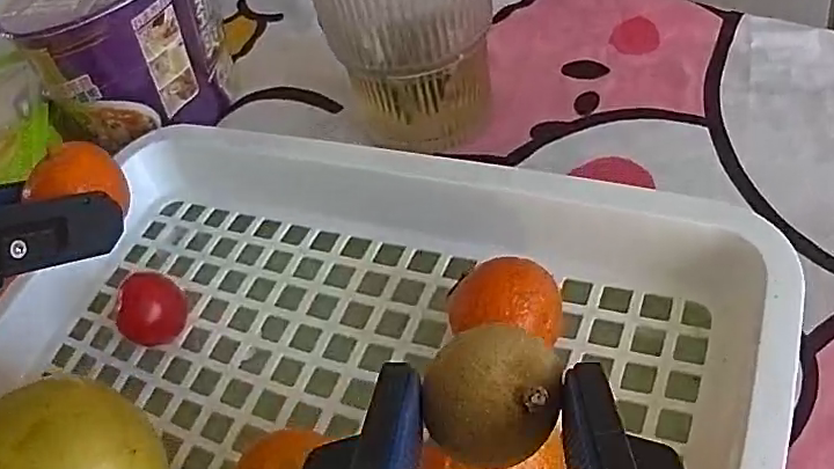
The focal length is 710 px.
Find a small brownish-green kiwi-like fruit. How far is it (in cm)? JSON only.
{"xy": [491, 381], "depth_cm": 11.6}
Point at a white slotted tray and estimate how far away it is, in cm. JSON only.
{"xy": [317, 261], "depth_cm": 29.5}
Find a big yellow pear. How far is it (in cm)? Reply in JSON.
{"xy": [60, 466], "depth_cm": 17.0}
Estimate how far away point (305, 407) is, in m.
0.25
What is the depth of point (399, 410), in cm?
10.5
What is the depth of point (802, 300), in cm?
22.2
